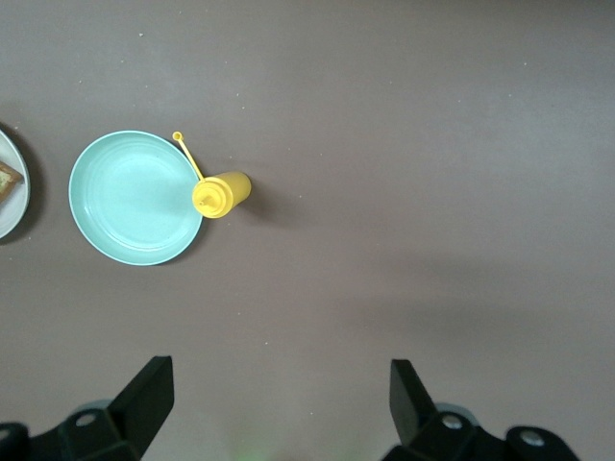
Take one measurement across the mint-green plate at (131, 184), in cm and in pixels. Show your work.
Real size ≈ 19.8 cm
Edges: (127, 130), (141, 264)
Apparent size = √((141 - 127)² + (264 - 130)²) = 135 px
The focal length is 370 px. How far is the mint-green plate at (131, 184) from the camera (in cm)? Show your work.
Depth = focal length × real size / apparent size = 370 × 19.8 / 135 = 54.3 cm
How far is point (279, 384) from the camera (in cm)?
63.1
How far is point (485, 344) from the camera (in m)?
0.609
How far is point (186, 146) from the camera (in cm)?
54.9
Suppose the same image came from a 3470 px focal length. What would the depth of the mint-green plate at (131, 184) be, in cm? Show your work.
Depth = focal length × real size / apparent size = 3470 × 19.8 / 135 = 508.9 cm
